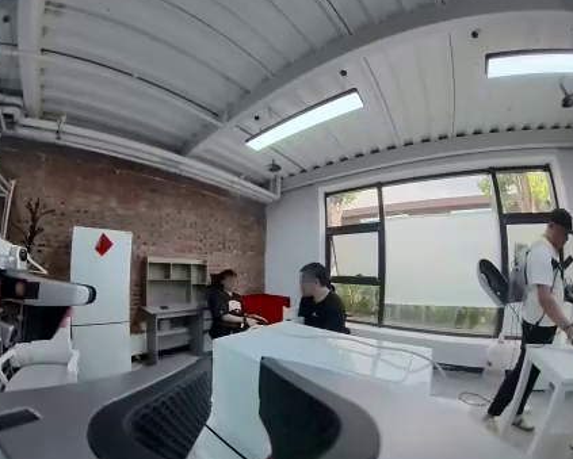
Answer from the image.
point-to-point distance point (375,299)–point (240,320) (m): 2.18
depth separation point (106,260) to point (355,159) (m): 1.89
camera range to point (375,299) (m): 3.07
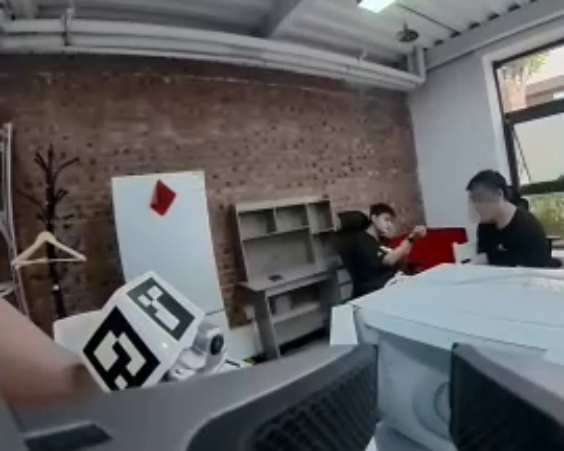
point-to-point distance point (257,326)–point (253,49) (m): 2.30
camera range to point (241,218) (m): 2.79
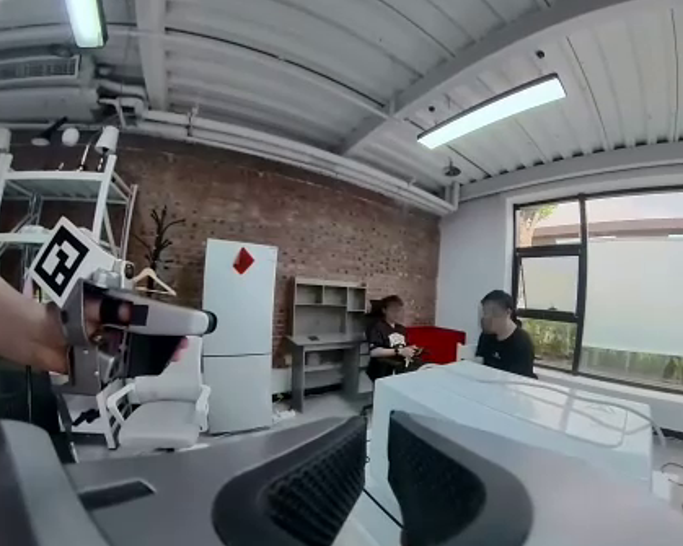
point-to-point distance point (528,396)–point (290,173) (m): 2.91
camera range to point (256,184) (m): 2.57
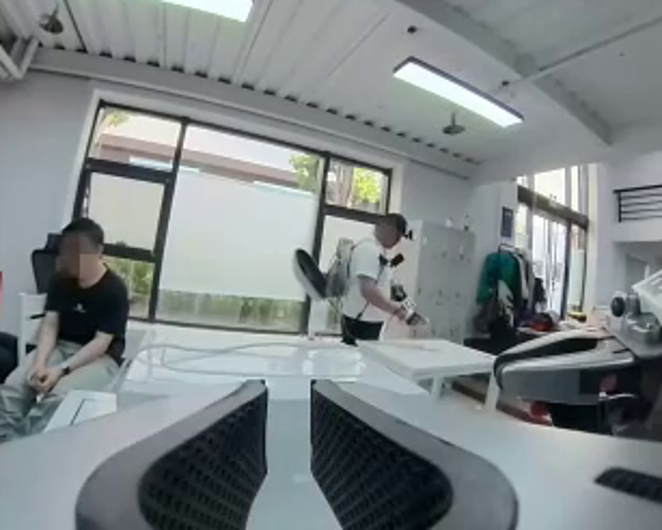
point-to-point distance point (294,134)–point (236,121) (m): 0.67
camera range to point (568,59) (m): 1.77
